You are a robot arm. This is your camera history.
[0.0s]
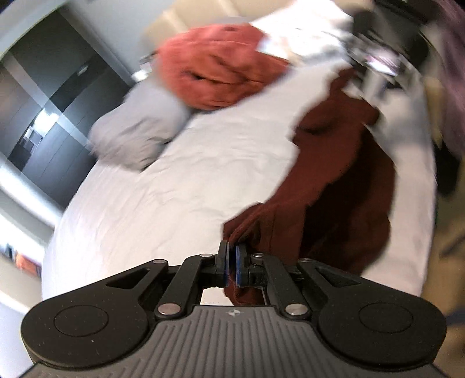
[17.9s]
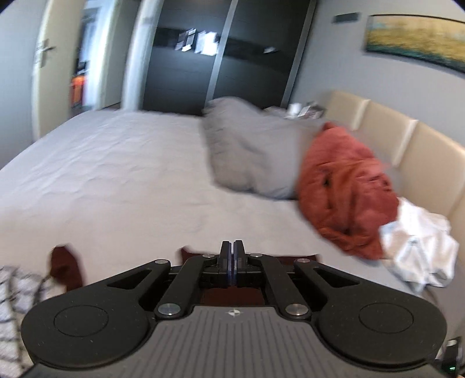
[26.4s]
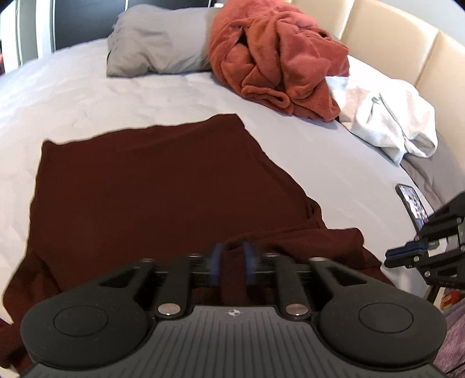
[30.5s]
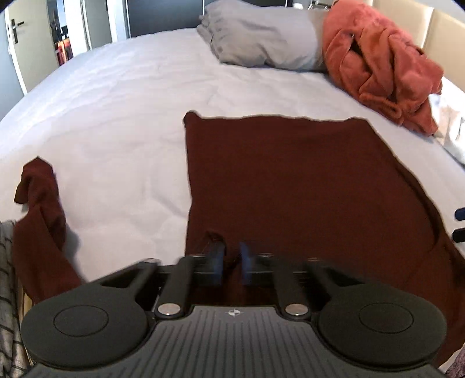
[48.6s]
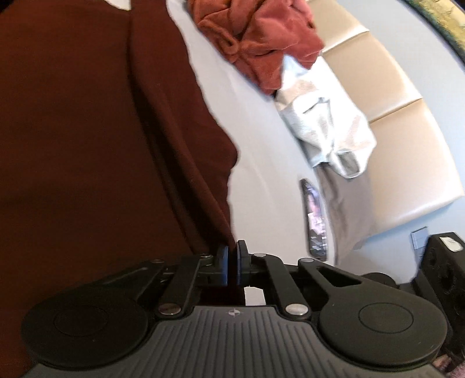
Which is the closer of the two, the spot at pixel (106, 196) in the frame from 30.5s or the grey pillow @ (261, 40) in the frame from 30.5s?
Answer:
spot at pixel (106, 196) in the frame from 30.5s
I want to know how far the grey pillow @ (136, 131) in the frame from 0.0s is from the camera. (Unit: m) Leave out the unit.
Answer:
0.79
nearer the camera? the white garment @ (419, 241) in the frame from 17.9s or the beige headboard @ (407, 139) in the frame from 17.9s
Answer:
white garment
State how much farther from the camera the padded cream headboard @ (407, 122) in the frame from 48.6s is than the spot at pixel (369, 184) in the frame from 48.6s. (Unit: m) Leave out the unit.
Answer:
0.10
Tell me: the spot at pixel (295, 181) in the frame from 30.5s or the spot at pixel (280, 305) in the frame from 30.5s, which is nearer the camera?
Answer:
spot at pixel (280, 305) in the frame from 30.5s
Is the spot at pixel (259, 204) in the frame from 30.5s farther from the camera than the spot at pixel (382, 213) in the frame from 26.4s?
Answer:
No.
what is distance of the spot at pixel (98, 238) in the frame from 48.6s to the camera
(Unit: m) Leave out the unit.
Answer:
0.11
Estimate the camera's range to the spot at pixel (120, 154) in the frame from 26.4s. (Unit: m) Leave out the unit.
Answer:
0.27
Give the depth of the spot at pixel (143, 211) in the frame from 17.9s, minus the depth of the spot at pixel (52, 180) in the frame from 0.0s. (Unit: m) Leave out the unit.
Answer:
-1.25
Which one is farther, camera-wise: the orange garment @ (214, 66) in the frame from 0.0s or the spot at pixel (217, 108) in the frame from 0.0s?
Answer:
spot at pixel (217, 108) in the frame from 0.0s
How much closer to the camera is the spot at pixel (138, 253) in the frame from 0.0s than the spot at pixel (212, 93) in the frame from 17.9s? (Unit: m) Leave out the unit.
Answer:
1.85
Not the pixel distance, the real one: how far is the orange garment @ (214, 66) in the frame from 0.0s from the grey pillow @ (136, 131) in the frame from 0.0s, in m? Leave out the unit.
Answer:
0.42
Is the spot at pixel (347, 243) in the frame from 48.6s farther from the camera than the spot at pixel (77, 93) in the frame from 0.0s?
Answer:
No.
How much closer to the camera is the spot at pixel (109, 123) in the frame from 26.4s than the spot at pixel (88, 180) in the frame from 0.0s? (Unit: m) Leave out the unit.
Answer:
0.88
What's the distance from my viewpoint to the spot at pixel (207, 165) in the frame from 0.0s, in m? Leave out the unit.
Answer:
0.52
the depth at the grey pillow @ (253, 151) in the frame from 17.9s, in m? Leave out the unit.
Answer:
0.85
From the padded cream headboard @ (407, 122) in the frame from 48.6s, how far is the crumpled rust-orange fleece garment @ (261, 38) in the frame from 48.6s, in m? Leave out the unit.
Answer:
0.80
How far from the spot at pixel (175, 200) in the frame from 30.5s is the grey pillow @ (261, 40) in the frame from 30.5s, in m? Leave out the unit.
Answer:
0.59
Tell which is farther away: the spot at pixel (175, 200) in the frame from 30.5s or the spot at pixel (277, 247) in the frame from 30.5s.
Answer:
spot at pixel (175, 200) in the frame from 30.5s
